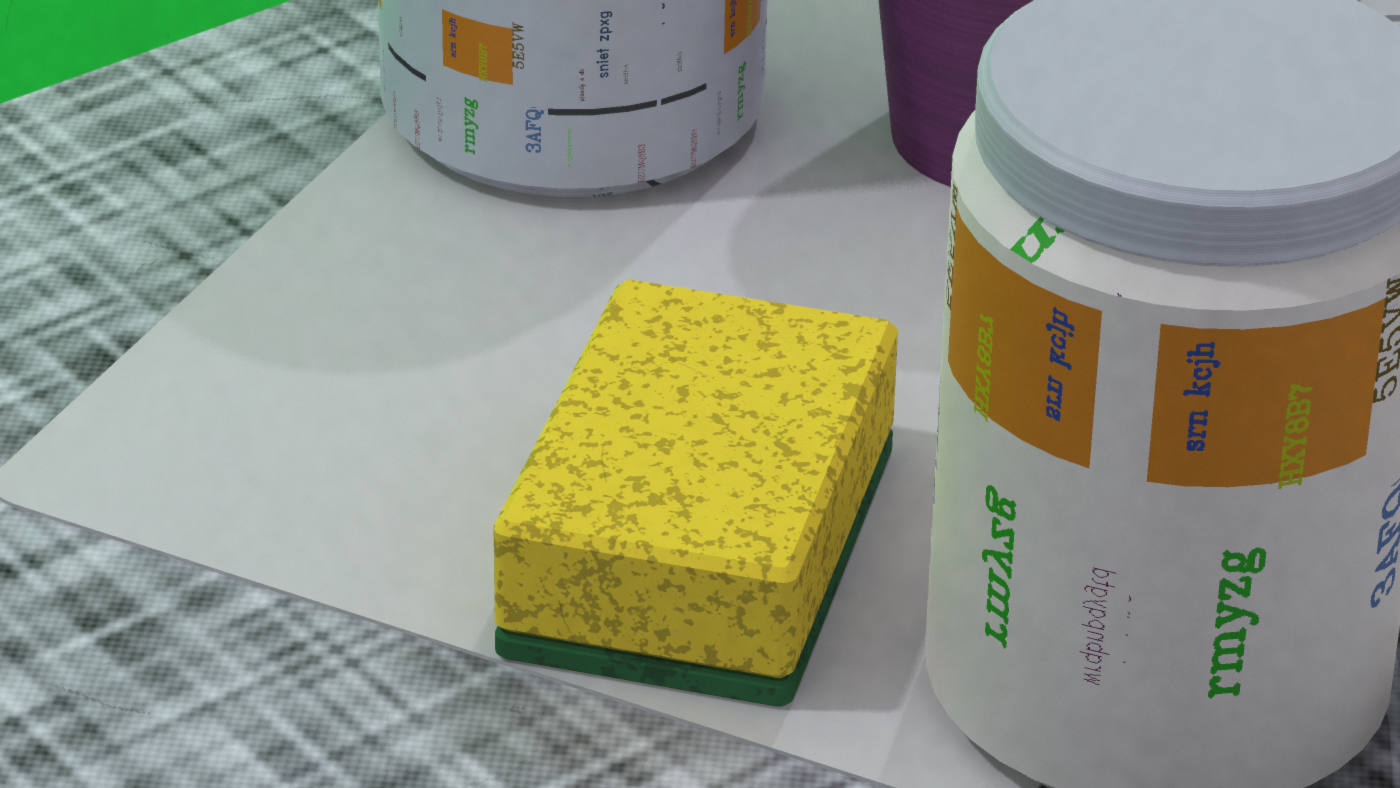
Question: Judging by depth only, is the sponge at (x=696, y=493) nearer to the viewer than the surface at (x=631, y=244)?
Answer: Yes

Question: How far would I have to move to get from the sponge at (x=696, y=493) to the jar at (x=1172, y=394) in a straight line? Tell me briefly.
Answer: Close to 11.8cm.

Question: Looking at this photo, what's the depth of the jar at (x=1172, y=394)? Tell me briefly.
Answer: Depth: 75.2cm.

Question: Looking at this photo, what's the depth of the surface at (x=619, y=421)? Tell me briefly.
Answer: Somewhere near 85.5cm.

